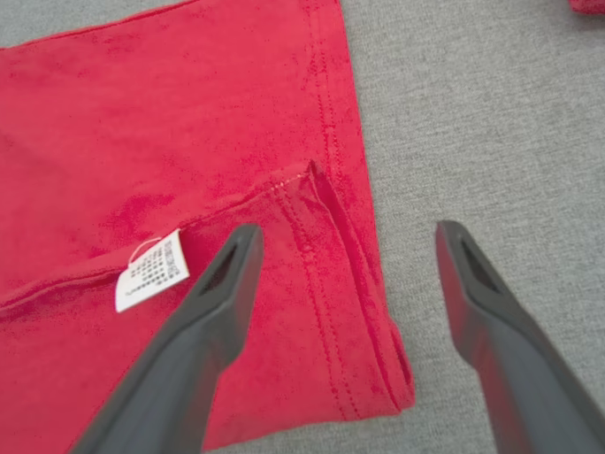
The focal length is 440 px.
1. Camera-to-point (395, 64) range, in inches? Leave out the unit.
8.0
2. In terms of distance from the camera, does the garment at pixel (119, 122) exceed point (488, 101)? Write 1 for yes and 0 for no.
1
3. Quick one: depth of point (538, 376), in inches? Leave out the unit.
2.6
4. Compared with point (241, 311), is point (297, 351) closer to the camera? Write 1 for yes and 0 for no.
0
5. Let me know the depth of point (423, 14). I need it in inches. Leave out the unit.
8.3
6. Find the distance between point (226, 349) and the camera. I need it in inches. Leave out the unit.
3.3
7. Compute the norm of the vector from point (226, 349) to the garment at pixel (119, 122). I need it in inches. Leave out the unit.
7.1
